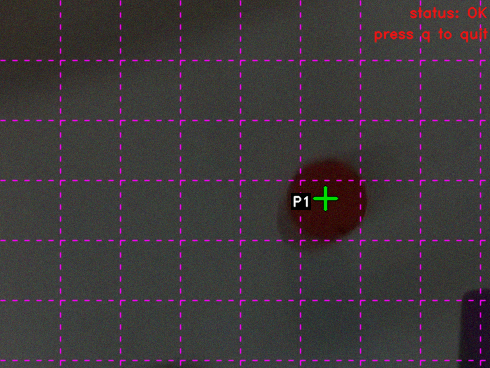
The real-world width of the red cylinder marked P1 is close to 3 cm.
